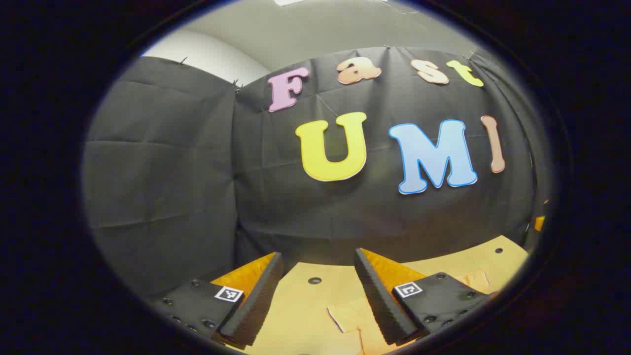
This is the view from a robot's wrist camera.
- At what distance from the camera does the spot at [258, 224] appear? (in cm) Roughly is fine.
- 103 cm
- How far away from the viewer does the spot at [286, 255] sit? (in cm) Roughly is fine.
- 94 cm
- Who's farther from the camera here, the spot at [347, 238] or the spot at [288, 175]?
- The spot at [288, 175]
